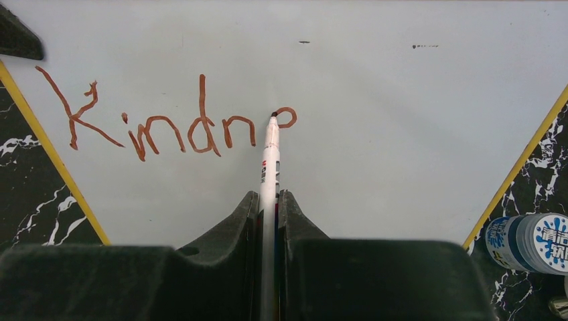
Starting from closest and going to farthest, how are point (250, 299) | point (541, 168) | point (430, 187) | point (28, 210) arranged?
point (250, 299)
point (430, 187)
point (28, 210)
point (541, 168)

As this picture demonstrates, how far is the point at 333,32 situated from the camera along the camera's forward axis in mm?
160

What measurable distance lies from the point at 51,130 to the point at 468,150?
11.45 inches

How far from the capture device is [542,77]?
18.1cm

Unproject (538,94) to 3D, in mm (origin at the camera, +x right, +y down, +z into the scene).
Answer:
(166, -45, 188)

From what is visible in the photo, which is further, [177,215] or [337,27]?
[177,215]

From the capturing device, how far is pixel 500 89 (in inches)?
7.28

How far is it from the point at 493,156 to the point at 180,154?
231mm

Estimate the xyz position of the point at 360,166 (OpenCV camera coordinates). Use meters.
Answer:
(0.057, 0.003, 0.217)

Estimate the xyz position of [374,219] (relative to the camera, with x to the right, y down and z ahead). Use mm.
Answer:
(79, 49, 253)

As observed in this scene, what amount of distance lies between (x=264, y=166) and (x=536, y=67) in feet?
0.585

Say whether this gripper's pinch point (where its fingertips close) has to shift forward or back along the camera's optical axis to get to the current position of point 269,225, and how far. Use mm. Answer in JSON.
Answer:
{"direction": "back", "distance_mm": 26}

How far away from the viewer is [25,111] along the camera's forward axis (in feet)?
0.592

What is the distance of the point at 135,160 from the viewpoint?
20.8 centimetres

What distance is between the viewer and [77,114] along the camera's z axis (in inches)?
7.24

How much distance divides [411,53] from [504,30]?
0.053 m

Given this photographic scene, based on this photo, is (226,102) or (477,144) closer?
(226,102)

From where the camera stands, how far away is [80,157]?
205mm

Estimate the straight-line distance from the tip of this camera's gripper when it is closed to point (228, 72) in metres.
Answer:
0.079

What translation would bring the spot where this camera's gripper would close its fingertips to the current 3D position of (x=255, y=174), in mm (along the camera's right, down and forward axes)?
(-14, -9, 69)

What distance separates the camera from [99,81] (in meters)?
0.171

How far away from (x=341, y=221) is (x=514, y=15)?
0.180 m

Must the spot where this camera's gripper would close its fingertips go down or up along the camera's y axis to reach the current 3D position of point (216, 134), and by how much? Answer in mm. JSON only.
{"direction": "up", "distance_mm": 37}

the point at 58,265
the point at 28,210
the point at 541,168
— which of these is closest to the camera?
the point at 58,265

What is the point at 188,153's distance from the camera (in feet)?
0.674

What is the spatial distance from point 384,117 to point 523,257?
0.263 meters
